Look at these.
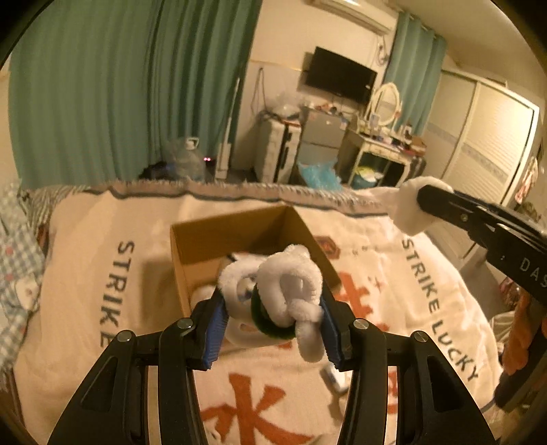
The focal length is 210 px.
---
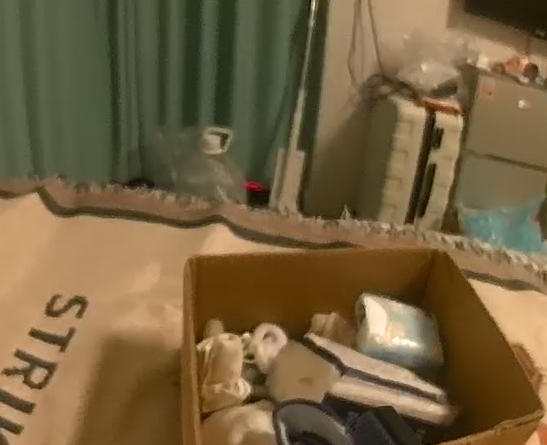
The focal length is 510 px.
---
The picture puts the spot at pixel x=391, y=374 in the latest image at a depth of 32 cm.
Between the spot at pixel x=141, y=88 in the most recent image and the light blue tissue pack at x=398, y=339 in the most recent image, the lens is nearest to the light blue tissue pack at x=398, y=339 in the most recent image.
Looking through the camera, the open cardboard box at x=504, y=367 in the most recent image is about 32 cm away.
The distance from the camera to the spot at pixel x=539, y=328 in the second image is 52 cm.
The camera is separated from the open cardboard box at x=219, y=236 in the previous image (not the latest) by 37 cm.
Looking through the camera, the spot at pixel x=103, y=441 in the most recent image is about 34 cm away.
